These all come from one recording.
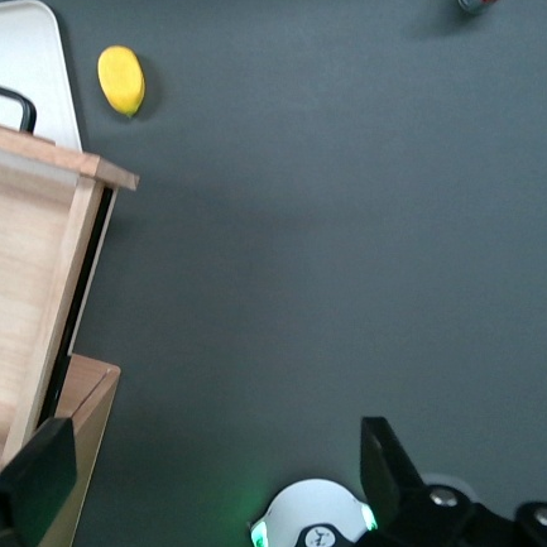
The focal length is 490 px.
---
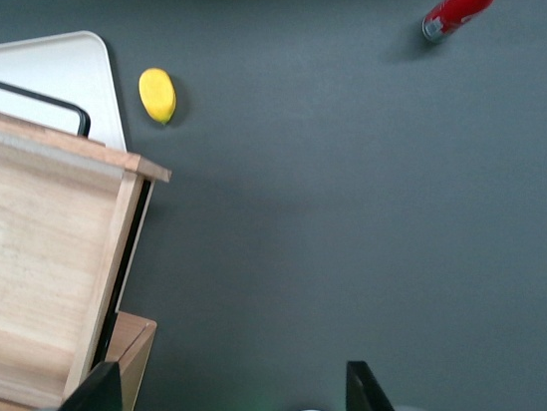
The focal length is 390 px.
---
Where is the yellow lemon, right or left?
left

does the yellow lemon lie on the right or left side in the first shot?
left

